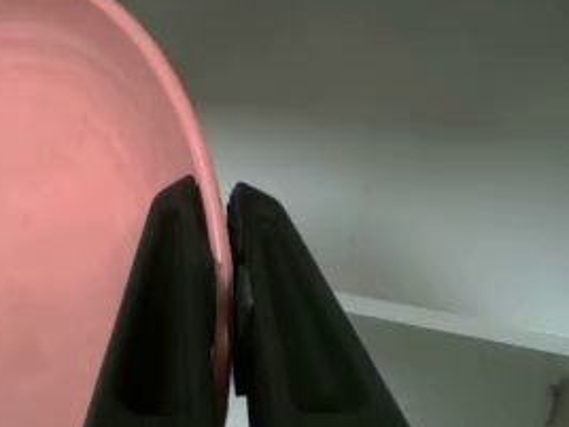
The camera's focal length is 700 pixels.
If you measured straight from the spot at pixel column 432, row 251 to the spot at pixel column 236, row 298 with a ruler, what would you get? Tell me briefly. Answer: Roughly 18.4 cm.
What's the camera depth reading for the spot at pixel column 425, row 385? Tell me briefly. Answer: It's about 51.5 cm away.
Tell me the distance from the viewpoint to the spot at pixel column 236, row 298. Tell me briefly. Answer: Estimated at 10.0 cm.
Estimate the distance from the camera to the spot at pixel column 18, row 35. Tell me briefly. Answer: 14.6 cm or so.
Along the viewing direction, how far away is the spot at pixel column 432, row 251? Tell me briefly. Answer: Its depth is about 27.3 cm.
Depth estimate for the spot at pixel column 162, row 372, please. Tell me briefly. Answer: Roughly 8.3 cm.
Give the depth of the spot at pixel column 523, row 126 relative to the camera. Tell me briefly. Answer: That's 29.2 cm.
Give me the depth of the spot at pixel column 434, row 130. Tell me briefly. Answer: Roughly 29.5 cm from the viewpoint.
